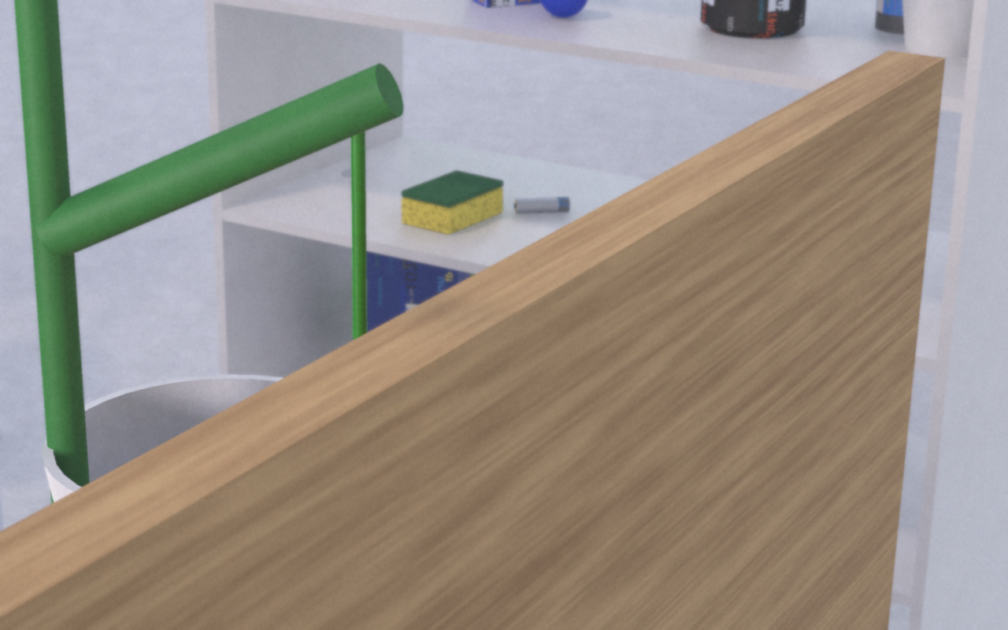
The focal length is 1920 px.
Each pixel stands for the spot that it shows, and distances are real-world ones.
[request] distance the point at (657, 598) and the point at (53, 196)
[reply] 0.19 meters.
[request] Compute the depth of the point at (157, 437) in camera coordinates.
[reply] 0.56 meters.
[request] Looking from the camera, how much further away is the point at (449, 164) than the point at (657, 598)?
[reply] 1.40 meters.
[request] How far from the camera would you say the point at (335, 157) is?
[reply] 1.92 meters.
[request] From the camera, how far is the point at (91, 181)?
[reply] 3.95 meters.
